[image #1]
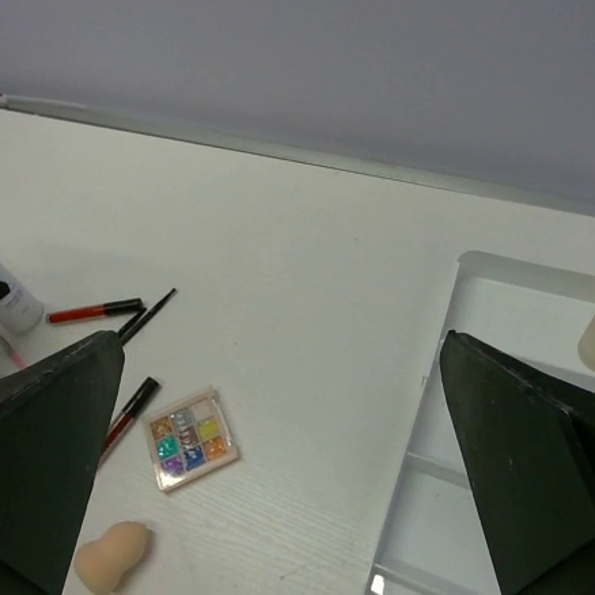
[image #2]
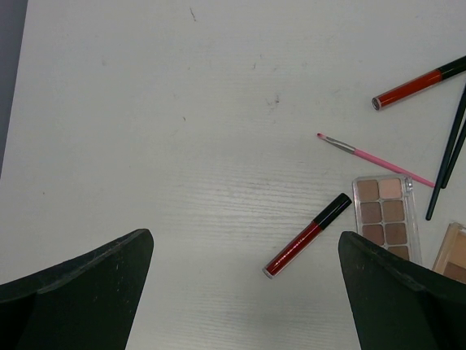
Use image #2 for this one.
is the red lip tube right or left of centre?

right

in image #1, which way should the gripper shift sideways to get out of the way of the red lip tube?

right

